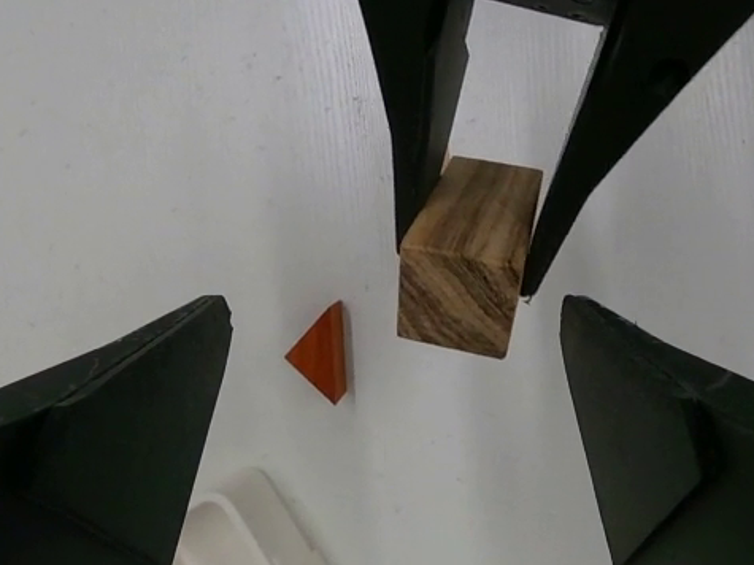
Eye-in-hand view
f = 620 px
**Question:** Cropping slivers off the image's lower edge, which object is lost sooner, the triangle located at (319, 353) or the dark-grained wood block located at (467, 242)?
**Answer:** the triangle

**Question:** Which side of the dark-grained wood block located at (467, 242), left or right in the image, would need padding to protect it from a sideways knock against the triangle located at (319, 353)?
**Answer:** left

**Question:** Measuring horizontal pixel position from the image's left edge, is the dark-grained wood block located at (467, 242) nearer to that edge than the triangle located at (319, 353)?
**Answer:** no

